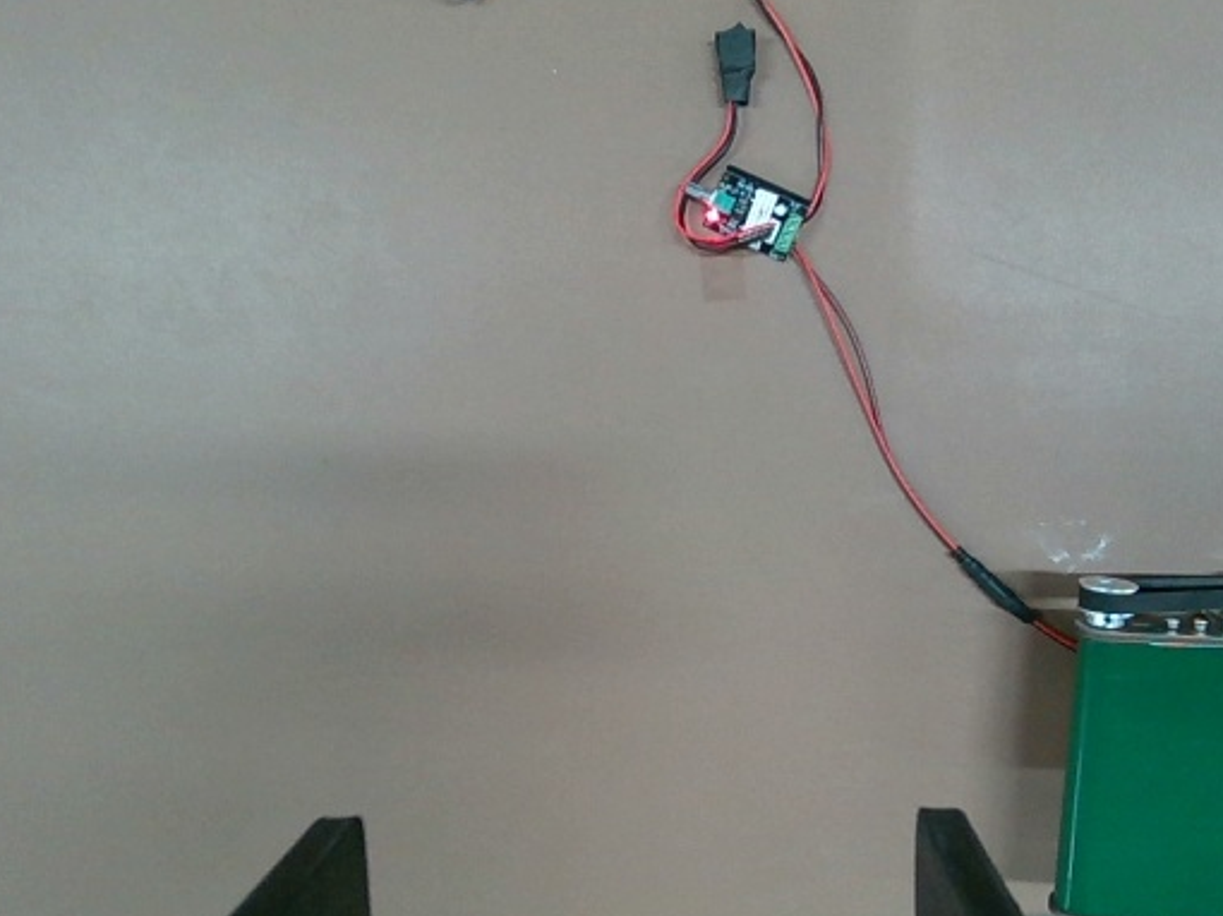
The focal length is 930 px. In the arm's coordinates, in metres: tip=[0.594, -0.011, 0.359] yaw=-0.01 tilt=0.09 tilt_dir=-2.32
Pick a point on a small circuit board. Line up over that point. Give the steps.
Small circuit board: pixel (749, 202)
Going straight down, the gripper lands at: (726, 493)
Error right in the image ≈ 0.014 m
Error up in the image ≈ 0.157 m
Image right, in the arm's axes = (cos(yaw), sin(yaw)) = (cos(-0.01), sin(-0.01)) = (1.000, -0.010)
Image up, in the arm's axes = (-sin(yaw), cos(yaw)) = (0.010, 1.000)
Move = error right * image right + error up * image up = 0.014 * (1.000, -0.010) + 0.157 * (0.010, 1.000) = (0.016, 0.157) m
Goal = tip + move = (0.594, -0.011) + (0.016, 0.157) = (0.610, 0.146) m
Length of the move = sqrt(0.016^2 + 0.157^2) = 0.158 m
Lined up already (within 0.02 m)? 0.158 >= 0.02, so no
